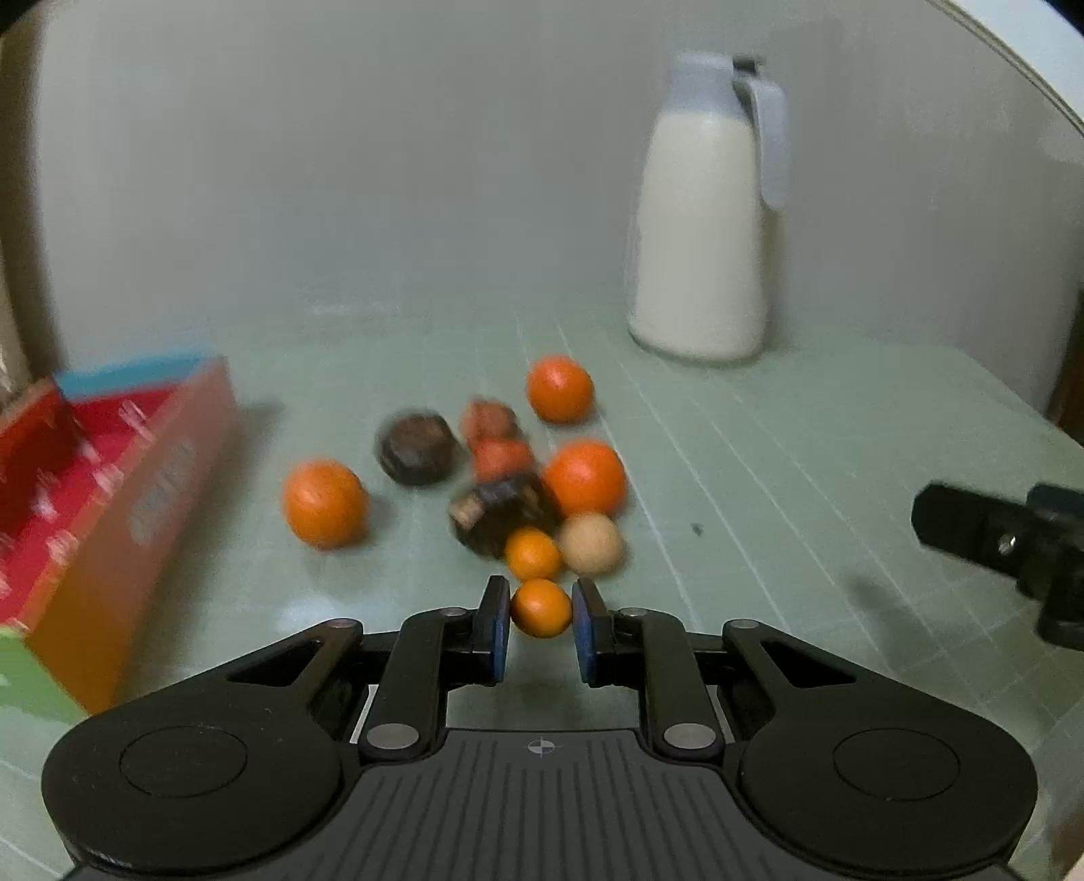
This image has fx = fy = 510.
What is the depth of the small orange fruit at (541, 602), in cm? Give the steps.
Actual size ~ 1.7 cm
Edges: (541, 579), (541, 638)
Size in the image = 638 - 579 = 59 px
Depth = focal length * actual size / size in the image = 510 * 1.7 / 59 = 14.7 cm
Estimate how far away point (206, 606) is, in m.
0.173
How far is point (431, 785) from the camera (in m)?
0.051
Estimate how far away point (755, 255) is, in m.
0.336
